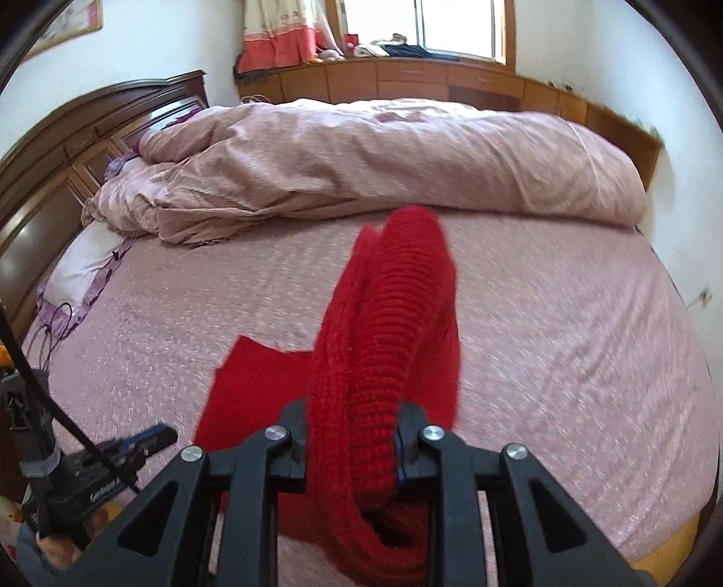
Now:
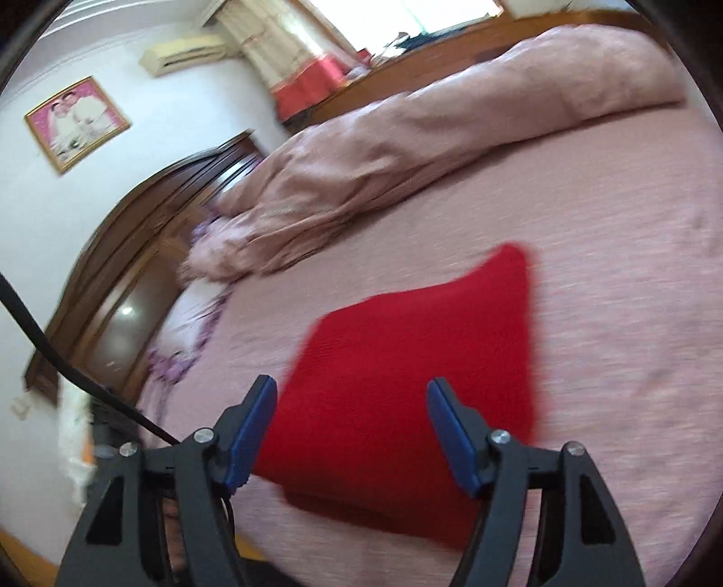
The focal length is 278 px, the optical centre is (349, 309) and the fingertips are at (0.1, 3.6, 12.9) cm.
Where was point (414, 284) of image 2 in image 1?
[306, 319]
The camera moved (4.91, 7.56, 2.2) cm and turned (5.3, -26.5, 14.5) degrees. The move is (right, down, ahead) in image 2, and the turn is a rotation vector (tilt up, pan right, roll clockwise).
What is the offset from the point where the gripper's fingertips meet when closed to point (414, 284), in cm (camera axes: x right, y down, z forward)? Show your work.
Same point in image 1: (306, 319)
Lens distortion: small
Corrected for the turn = (306, 319) rotated by (-5.3, 26.5, -14.5) degrees = (444, 340)
Shift in y = 340 − 284 = 56 px
Pixels from centre = 340 − 309 = 31 px
Depth = (focal length × move down − pixels from centre × move ahead) / shift = (278 × 7.56 − 31 × 2.2) / 56 = (2101.68 − 68.2) / 56 = 2033.48 / 56 = 36.3 cm
Right of the camera = (x − centre x) × depth / focal length = (414 − 349) × 36.3 / 278 = 8.5 cm
Down from the camera = (y − centre y) × depth / focal length = (284 − 309) × 36.3 / 278 = -3.3 cm
Offset = (right, down, depth) − fingertips = (8.5, -3.3, 36.3) − (0.1, 3.6, 12.9) = (8.4, -6.9, 23.4) cm
Between the fingers? no
